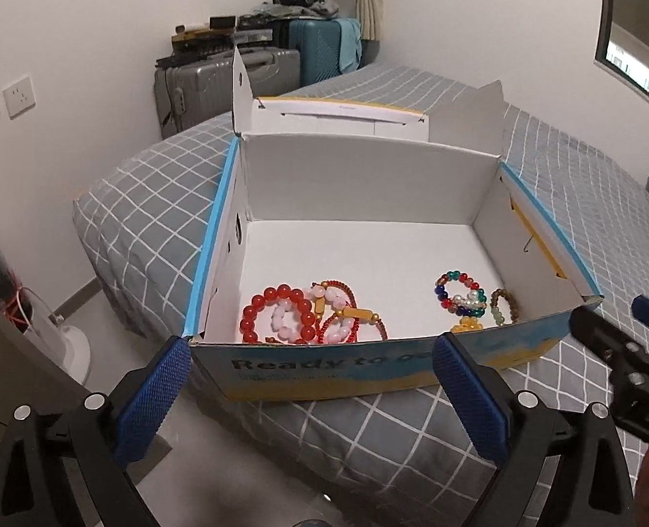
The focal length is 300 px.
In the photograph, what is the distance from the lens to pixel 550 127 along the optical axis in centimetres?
88.3

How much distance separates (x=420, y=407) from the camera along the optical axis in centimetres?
23.7

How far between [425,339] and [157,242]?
0.326 m

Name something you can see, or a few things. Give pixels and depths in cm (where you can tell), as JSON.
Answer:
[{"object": "brown-green bead bracelet", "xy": [503, 304]}, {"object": "red bead bracelet", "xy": [257, 306]}, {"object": "multicolour bead bracelet", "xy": [459, 290]}, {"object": "open white cardboard box", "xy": [361, 190], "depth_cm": 35.7}, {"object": "pink bead bracelet", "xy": [280, 320]}]

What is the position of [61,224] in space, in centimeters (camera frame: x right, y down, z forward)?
(-80.7, -11.7, 65.9)

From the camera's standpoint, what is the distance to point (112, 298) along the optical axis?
1.366ft

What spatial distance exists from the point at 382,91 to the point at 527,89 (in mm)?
659

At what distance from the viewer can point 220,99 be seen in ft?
2.303

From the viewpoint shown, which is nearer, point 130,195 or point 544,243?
point 544,243

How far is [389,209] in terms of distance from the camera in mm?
381

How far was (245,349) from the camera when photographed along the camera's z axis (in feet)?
0.478

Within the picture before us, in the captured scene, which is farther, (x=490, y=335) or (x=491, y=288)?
(x=491, y=288)

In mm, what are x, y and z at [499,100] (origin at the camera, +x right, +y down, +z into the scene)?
(247, -223, 321)

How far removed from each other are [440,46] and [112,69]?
1.249 meters

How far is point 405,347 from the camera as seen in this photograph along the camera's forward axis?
0.545 feet

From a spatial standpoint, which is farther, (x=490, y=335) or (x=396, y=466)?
(x=396, y=466)

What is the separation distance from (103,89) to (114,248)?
629 mm

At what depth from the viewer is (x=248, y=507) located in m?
0.548
